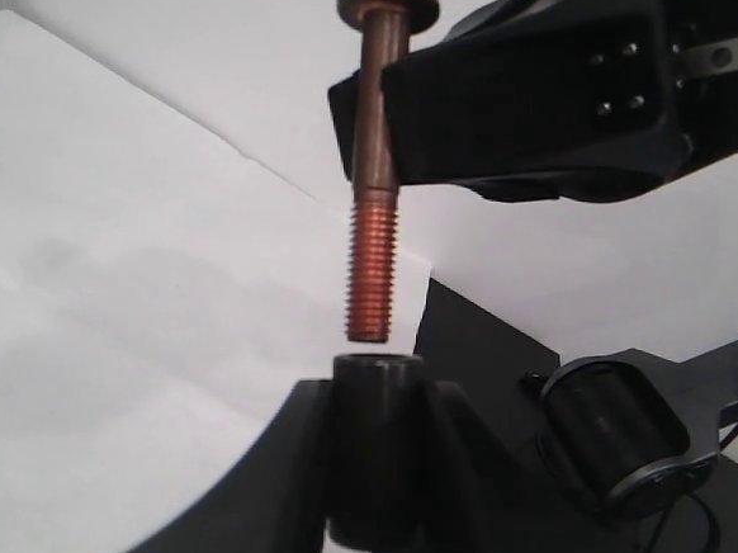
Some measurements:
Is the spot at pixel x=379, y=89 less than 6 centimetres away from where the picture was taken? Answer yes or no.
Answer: No
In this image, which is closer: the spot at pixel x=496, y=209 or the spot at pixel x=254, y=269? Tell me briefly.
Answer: Closer: the spot at pixel x=254, y=269
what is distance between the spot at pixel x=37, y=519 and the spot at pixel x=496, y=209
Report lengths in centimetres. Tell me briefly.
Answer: Approximately 51.5 centimetres.
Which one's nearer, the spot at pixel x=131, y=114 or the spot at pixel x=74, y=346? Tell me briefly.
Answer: The spot at pixel x=74, y=346 is nearer.
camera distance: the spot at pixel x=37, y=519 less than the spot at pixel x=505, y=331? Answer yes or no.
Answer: Yes
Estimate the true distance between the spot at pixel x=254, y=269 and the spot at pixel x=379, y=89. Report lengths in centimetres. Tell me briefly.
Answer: Roughly 47.6 centimetres in a straight line.
